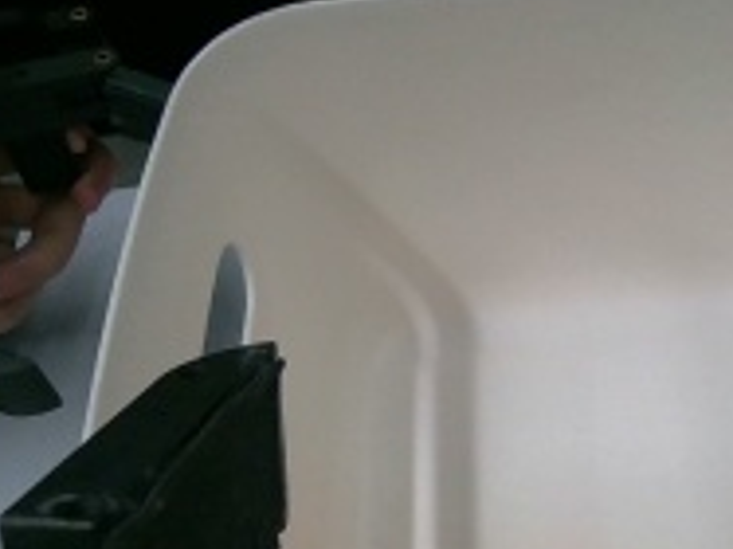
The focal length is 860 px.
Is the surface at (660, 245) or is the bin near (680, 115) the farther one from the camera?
Looks like the surface at (660, 245).

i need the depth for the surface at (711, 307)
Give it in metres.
Depth: 0.32 m.

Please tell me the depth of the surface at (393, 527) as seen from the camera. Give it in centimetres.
Looks like 30 cm.

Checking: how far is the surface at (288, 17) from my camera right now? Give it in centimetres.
Roughly 25 cm.

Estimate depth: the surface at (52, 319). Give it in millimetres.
It's roughly 398 mm from the lens.

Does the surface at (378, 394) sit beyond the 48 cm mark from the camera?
no

